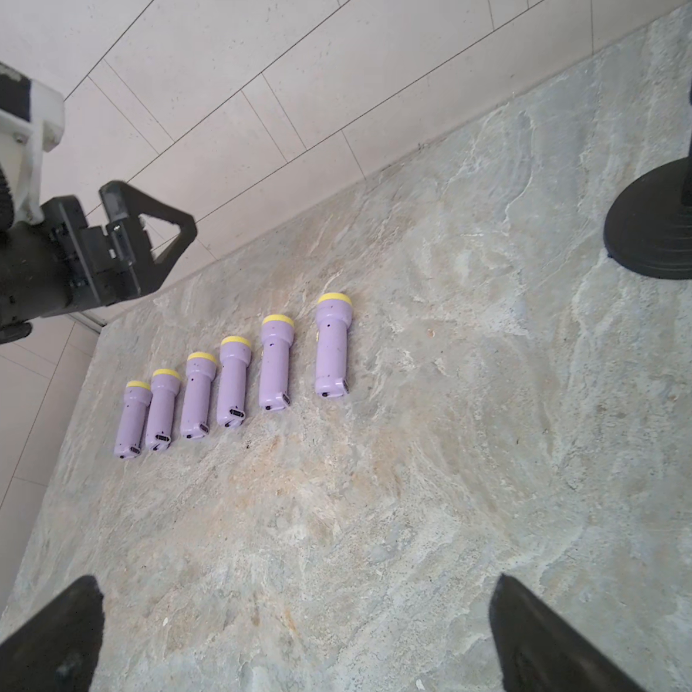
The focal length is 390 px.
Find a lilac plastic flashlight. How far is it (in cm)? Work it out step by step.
Location: (333, 309)
Endpoints: (333, 397), (334, 293)
Apparent size = sqrt((334 - 333)**2 + (397 - 293)**2) = 104 px
Actual size ~ 12.7 cm
Depth = focal length * actual size / apparent size = 390 * 12.7 / 104 = 47.6 cm
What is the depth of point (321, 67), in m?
0.53
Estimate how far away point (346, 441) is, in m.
0.44
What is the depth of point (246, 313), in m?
0.65
